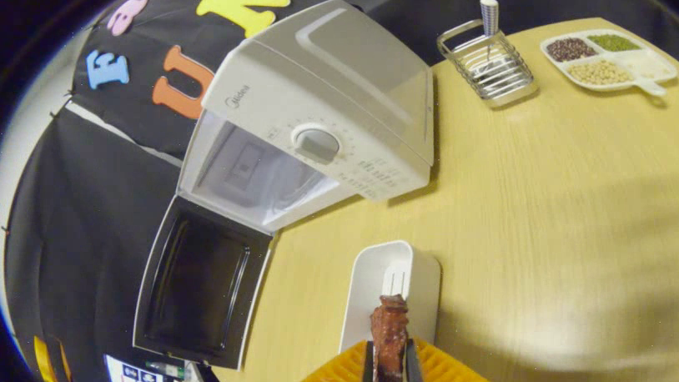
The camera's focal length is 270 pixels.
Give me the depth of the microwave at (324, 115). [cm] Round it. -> approximately 21 centimeters
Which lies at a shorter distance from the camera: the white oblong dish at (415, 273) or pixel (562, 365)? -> pixel (562, 365)
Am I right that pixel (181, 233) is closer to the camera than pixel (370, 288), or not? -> no
